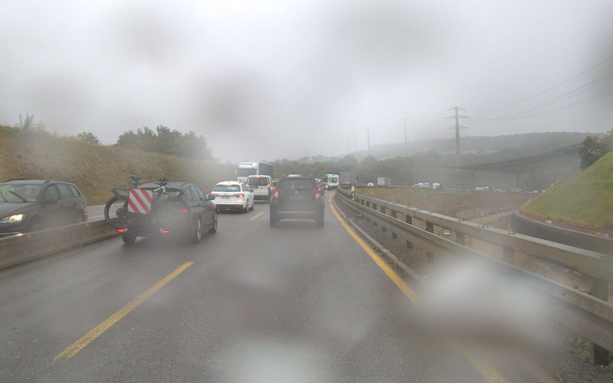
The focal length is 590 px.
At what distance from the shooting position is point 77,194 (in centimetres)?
1210

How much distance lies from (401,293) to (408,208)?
4846mm

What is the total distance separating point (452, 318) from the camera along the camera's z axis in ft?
21.7

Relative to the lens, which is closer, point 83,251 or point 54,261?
point 54,261

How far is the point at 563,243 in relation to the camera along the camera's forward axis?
16.7 ft

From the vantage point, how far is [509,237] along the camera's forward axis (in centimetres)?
657

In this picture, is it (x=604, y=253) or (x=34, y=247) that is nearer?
(x=604, y=253)

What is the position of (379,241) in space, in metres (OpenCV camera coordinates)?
(1.73, 1.13, 13.96)

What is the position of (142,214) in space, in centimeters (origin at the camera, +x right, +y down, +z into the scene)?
(-349, 46, 1251)

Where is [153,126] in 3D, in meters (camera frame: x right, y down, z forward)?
(-3.24, -1.33, 12.49)

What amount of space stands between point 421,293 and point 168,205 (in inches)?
264

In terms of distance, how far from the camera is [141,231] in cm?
1246

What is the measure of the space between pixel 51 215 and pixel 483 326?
10917 millimetres

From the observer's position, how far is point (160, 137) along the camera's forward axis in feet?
41.3

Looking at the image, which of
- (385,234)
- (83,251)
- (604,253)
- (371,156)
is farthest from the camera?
(371,156)

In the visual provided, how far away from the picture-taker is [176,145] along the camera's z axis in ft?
41.4

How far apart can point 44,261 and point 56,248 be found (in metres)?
0.38

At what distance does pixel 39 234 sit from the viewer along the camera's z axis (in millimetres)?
11331

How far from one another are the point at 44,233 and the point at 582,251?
10076mm

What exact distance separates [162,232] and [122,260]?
0.98m

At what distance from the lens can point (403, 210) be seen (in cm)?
1295

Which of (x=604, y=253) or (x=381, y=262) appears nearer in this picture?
(x=604, y=253)

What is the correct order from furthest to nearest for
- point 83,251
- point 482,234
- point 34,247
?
point 83,251 > point 34,247 > point 482,234
